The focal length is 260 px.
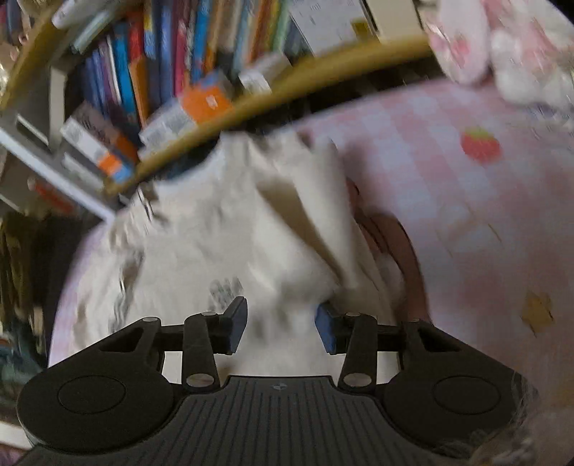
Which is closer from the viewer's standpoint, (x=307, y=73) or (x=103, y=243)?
(x=307, y=73)

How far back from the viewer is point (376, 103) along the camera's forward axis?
247 millimetres

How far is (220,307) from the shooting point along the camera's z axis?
219 mm

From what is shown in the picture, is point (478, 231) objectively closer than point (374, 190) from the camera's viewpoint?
Yes

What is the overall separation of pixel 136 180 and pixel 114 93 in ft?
0.49

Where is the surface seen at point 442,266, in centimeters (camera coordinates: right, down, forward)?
(10.9, 1.8, 15.2)

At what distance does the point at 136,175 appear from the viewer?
1.243ft

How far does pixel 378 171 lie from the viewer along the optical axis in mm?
210

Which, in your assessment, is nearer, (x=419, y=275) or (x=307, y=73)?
(x=419, y=275)

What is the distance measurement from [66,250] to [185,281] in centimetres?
47.6

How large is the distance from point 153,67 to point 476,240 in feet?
1.36

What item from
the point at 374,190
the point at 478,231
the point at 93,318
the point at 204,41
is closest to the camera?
the point at 478,231

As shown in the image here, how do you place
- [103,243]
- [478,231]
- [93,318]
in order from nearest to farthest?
[478,231], [93,318], [103,243]

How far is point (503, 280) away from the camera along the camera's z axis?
0.413ft

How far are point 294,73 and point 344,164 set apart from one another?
146 millimetres

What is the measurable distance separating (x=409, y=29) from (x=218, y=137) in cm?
27.9

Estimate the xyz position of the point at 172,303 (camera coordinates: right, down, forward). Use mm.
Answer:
(-105, 64, 250)

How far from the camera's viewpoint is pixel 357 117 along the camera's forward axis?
252 mm

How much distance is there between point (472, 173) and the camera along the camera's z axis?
16.6 centimetres

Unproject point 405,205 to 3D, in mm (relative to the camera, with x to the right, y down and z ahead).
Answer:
(96, -25, 185)

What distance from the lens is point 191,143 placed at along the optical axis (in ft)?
1.09

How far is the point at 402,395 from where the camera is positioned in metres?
0.05

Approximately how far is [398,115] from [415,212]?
0.12m
